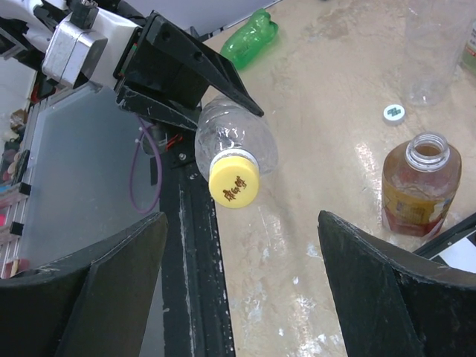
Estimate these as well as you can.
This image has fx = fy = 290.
1. To increase the gap between the amber-brown bottle at x=422, y=169 and the yellow cap at x=233, y=184 by moving only the amber-brown bottle at x=422, y=169, do I sweep it left or right in the image?
right
2. If the arm is centered on the amber-brown bottle at x=422, y=169 and needs to be centered on the yellow cap at x=233, y=184, does it move left or right in the camera view?
left
3. Suppose the white cap at x=394, y=113 and the amber-brown bottle at x=422, y=169 were shifted, keeping their distances from the camera, so it looked straight through both. Which would be in front, the white cap at x=394, y=113 or the amber-brown bottle at x=422, y=169?
the amber-brown bottle
4. Moving the white cap at x=394, y=113 the least distance sideways to touch a side border, which border, right or left, would it touch?
right
